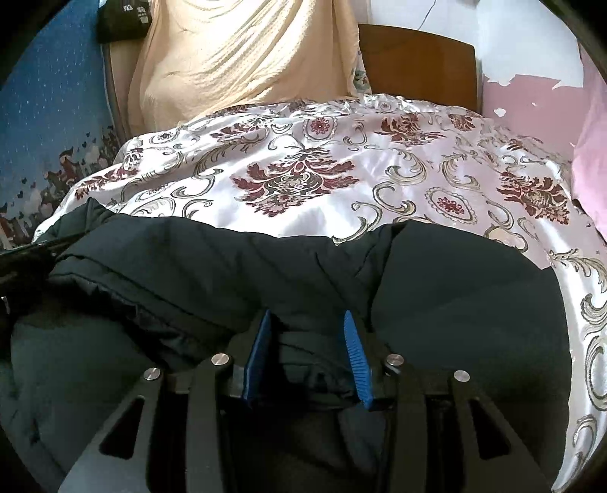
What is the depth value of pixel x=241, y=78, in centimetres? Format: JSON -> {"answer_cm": 73.8}
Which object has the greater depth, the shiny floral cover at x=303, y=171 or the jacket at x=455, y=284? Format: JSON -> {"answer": "shiny floral cover"}
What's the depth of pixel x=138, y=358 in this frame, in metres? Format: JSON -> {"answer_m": 0.091}
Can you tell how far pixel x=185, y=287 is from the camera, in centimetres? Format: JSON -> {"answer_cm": 11.4}
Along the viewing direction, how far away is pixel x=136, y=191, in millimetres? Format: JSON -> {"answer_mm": 289}
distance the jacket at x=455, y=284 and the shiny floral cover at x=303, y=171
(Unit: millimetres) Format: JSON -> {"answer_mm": 243}
